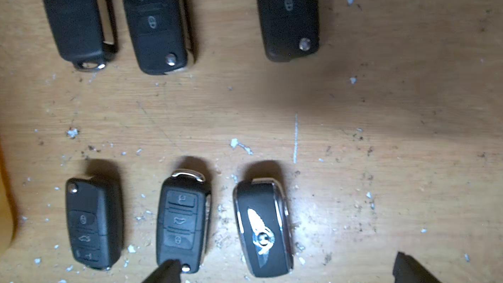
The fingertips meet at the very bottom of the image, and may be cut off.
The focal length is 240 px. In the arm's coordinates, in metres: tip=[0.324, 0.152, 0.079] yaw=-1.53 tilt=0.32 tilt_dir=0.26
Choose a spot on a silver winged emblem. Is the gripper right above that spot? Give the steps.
Silver winged emblem: at (264, 229)
Spot straight below the gripper: (290, 196)
Gap right in the picture: about -0.017 m
Gap up in the picture: about -0.014 m
Picture right, in the arm's axes = (cos(yaw), sin(yaw)) = (cos(-1.53), sin(-1.53)) = (0.041, -0.999)
Picture up, in the arm's axes = (-sin(yaw), cos(yaw)) = (0.999, 0.041)
Move = gap right * picture right + gap up * picture up = -0.017 * (0.041, -0.999) + (-0.014) * (0.999, 0.041) = (-0.015, 0.016) m
New position = tip + move = (0.324, 0.152) + (-0.015, 0.016) = (0.309, 0.168) m
Distance to move = sqrt((-0.015)^2 + 0.016^2) = 0.022 m
Lined up (within 0.02 m)? 0.022 >= 0.02, so no
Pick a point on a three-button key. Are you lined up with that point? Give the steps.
Three-button key: at (181, 219)
Spot straight below the gripper: (290, 196)
Gap right in the picture: about -0.071 m
Gap up in the picture: about -0.010 m
Picture right, in the arm's axes = (cos(yaw), sin(yaw)) = (cos(-1.53), sin(-1.53)) = (0.041, -0.999)
Picture up, in the arm's axes = (-sin(yaw), cos(yaw)) = (0.999, 0.041)
Move = gap right * picture right + gap up * picture up = -0.071 * (0.041, -0.999) + (-0.010) * (0.999, 0.041) = (-0.013, 0.071) m
New position = tip + move = (0.324, 0.152) + (-0.013, 0.071) = (0.311, 0.223) m
Distance to move = sqrt((-0.013)^2 + 0.071^2) = 0.072 m
Lined up (within 0.02 m)? 0.072 >= 0.02, so no
